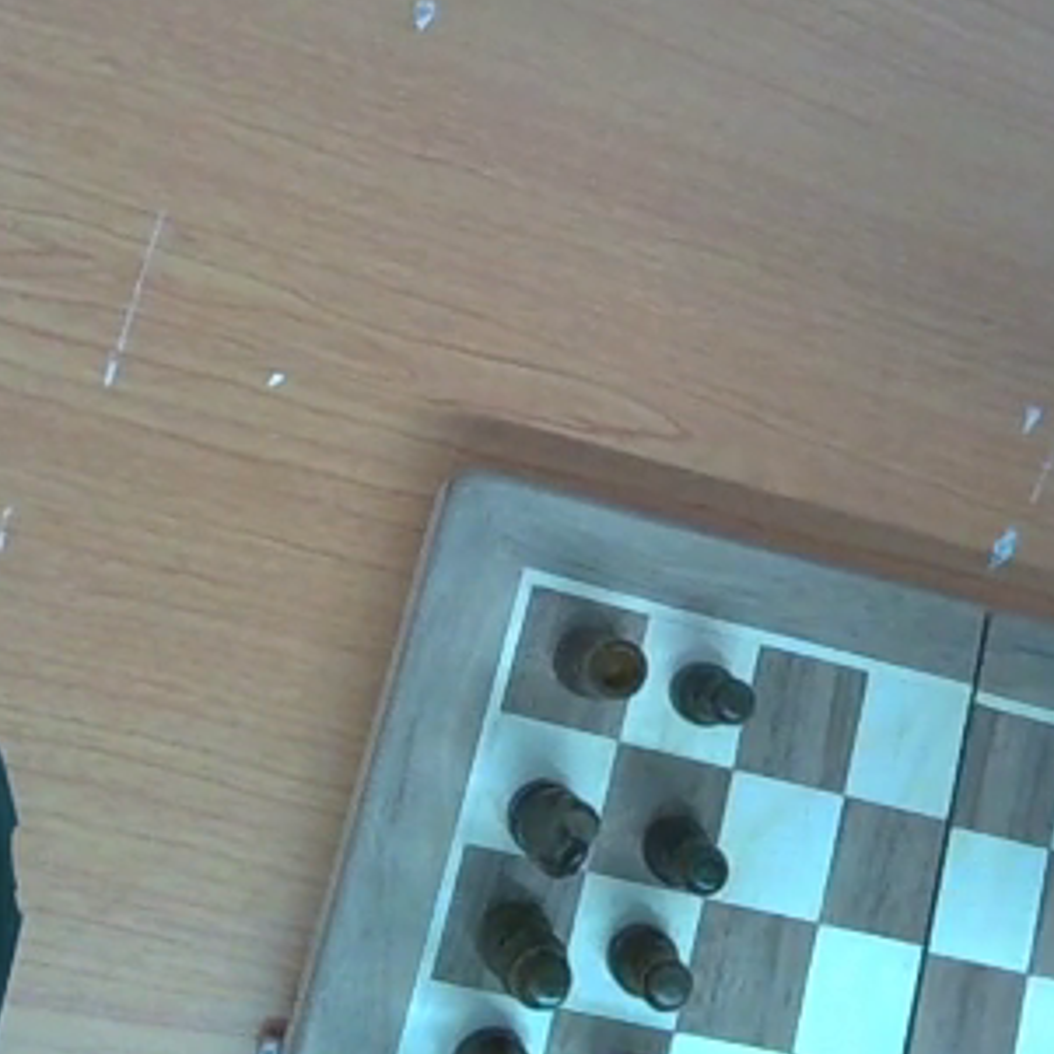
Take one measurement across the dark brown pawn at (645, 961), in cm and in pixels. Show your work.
Actual span ≈ 2.1 cm
Edge pixels: (617, 934), (684, 1000)
Span in the image = sqrt((684 - 617)^2 + (1000 - 934)^2) = 94 px
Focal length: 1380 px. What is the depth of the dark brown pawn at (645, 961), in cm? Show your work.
Distance from the camera = focal length * actual span / span in the image = 1380 * 2.1 / 94 = 30.8 cm
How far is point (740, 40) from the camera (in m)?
0.392
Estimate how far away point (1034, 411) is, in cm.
39.4
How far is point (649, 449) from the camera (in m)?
0.367
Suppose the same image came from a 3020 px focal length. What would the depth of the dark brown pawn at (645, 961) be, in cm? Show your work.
Distance from the camera = focal length * actual span / span in the image = 3020 * 2.1 / 94 = 67.5 cm
